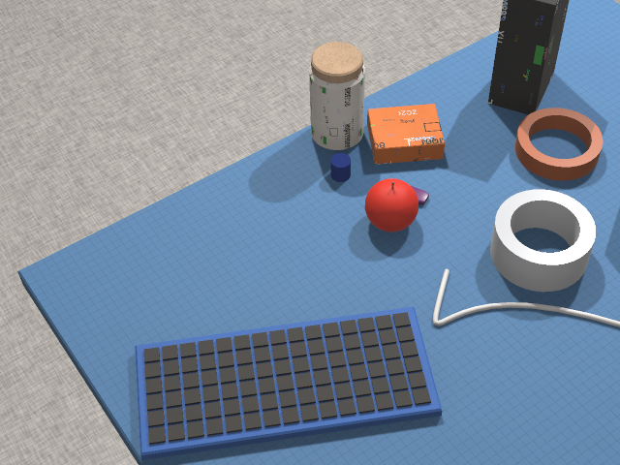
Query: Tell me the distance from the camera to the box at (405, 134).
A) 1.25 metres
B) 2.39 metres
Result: A
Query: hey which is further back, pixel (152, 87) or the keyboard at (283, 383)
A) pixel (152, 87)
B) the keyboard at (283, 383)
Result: A
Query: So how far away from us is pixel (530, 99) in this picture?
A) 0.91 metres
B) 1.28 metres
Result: B
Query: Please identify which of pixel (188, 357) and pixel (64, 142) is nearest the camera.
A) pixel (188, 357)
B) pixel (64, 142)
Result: A
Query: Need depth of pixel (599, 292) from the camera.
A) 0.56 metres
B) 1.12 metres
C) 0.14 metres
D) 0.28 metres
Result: B
